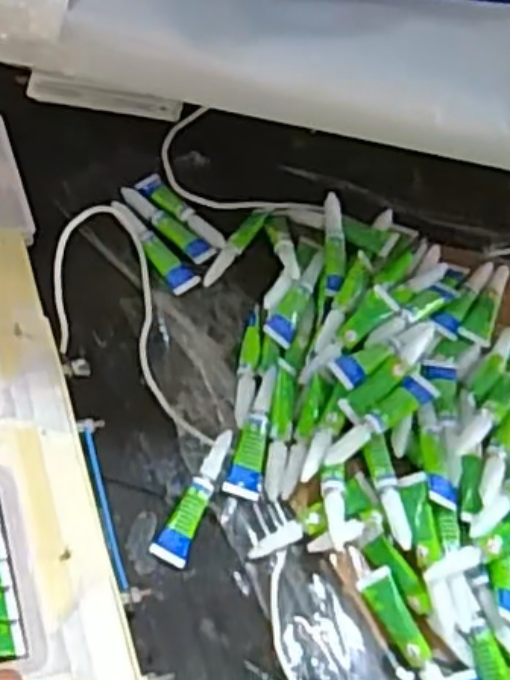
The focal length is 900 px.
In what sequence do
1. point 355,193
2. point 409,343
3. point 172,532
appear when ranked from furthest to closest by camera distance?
1. point 355,193
2. point 409,343
3. point 172,532

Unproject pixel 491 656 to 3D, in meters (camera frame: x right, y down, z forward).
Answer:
(0.119, 0.162, 0.505)

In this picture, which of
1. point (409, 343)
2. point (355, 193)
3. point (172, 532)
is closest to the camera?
point (172, 532)

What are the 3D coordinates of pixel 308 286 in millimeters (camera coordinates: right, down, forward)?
(34, -37, 601)

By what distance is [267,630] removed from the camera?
50.0cm

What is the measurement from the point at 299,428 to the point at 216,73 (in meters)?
0.216

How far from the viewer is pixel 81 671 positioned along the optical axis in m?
0.434

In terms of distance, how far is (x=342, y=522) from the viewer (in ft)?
1.709

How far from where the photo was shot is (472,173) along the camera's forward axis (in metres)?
0.718

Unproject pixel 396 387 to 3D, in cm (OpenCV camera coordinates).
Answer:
(8.2, 2.6, 55.1)

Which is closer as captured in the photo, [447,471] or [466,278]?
[447,471]

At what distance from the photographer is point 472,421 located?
1.811ft

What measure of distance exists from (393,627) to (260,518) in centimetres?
8.9

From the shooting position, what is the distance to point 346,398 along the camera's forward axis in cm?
54.5

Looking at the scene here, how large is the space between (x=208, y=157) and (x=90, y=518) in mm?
313

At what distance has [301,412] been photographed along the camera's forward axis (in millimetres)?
553

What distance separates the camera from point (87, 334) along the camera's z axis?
1.885ft

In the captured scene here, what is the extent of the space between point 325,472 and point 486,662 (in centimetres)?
12.3

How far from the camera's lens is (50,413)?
0.499 meters

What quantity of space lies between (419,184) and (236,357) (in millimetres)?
226

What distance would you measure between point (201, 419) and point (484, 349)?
189 mm

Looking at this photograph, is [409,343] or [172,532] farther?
[409,343]

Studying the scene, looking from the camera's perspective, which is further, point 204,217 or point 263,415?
point 204,217
